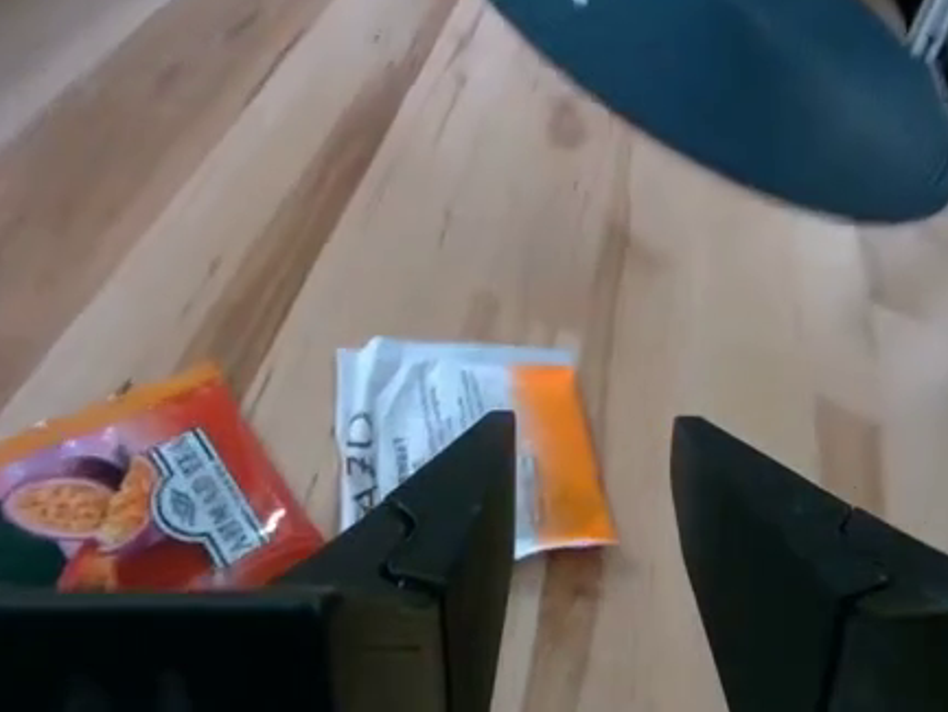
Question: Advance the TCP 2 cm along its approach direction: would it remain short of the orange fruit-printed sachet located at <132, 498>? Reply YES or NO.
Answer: YES.

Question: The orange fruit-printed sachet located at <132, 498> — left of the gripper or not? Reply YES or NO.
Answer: YES.

